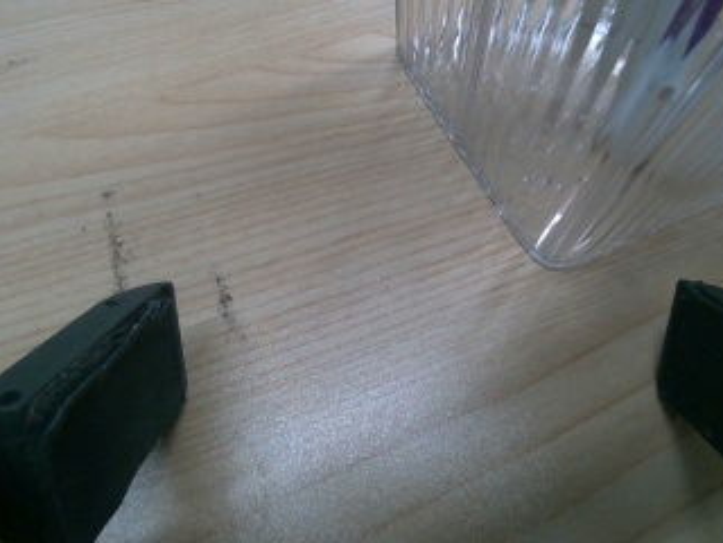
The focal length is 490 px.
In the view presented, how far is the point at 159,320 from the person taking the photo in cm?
7.7

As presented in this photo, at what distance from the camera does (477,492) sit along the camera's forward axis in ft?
0.310

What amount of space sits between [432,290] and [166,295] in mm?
58

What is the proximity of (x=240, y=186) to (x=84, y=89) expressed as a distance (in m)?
0.057

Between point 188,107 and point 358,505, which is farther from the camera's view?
point 188,107

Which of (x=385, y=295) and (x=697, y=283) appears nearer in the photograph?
(x=697, y=283)

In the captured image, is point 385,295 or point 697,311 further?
point 385,295

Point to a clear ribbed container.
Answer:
(588, 125)

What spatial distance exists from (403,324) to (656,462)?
0.058m

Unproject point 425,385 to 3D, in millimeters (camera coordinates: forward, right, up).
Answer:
(103, 14, -24)

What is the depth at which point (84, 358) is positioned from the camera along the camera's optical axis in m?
0.063

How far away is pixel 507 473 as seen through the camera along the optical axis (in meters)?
0.096

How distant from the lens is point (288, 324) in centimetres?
10.8

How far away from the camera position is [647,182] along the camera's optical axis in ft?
0.287

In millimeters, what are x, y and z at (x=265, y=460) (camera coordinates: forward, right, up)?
(96, -19, -37)

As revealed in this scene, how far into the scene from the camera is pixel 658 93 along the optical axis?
6.8 cm

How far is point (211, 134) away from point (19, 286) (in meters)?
0.058

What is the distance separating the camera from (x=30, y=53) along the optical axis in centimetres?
14.3
